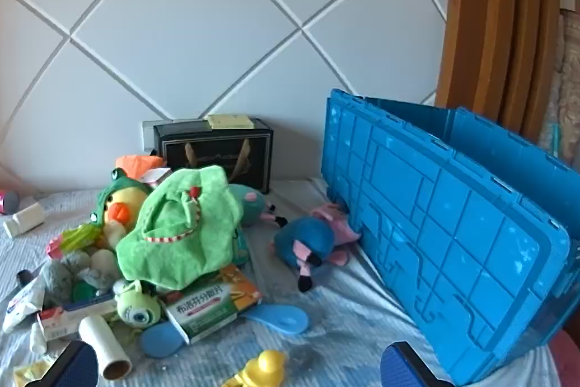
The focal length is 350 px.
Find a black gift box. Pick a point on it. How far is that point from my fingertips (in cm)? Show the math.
Where the fingertips would meet: pixel (240, 331), depth ≈ 13.1 cm
Black gift box: pixel (216, 155), depth ≈ 80.0 cm
Ahead = object depth − fingertip depth = 80.0 − 13.1 = 66.9 cm
Right of the fingertips ≈ -5.6 cm
Down from the fingertips ≈ -23.9 cm
Total distance = √(ahead² + right² + down²) = √(66.9² + (-5.6)² + (-23.9)²) = 71.3 cm
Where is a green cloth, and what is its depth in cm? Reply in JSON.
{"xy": [180, 225], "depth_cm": 50.5}
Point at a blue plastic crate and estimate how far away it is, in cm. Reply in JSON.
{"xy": [471, 242], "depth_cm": 33.7}
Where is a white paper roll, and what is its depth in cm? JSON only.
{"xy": [107, 348], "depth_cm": 43.6}
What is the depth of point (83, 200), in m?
0.874
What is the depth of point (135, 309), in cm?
48.8
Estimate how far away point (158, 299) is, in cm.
51.3
